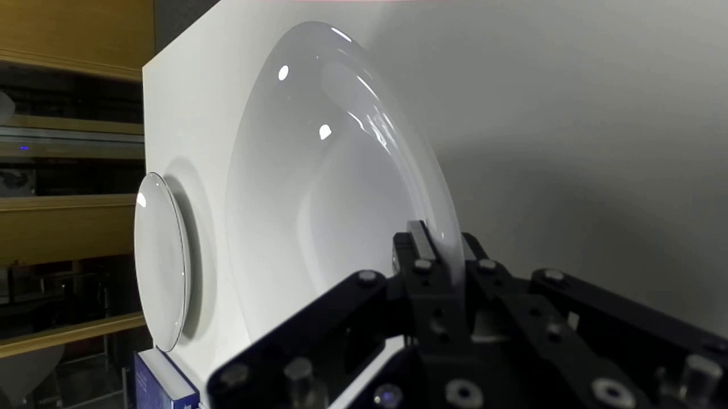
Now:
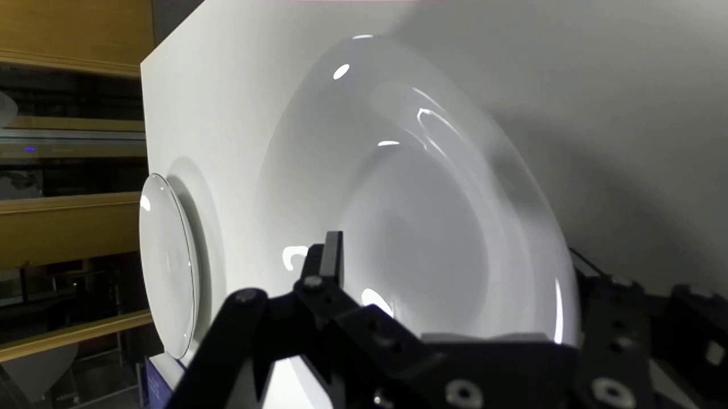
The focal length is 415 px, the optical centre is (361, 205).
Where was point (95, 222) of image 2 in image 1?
[87, 223]
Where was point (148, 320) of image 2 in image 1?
[136, 323]
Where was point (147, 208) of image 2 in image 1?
[142, 204]
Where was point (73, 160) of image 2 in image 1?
[68, 160]
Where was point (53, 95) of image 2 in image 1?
[50, 95]
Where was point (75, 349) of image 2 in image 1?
[61, 351]
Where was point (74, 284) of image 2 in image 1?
[62, 285]
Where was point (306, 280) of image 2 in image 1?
on the gripper
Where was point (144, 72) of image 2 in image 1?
[145, 75]
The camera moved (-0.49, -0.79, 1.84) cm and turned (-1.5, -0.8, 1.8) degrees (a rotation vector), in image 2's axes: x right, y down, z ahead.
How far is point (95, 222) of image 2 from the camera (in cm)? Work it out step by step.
Match in image 1: (87, 223)
Lens distortion: small
With the camera's turn undone = (87, 223) rotated by (1.5, 0.8, -1.8) degrees = (96, 220)
Shift in y = 220 - 222 = -2 px, too small to triangulate
Depth by eye: about 241.9 cm
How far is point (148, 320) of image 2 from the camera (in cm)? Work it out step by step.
Match in image 1: (136, 323)
Lens distortion: small
With the camera's turn undone = (136, 323) rotated by (1.5, 0.8, -1.8) degrees = (149, 317)
Shift in y = 317 - 320 = -3 px, too small to triangulate
Depth by eye: about 228.2 cm
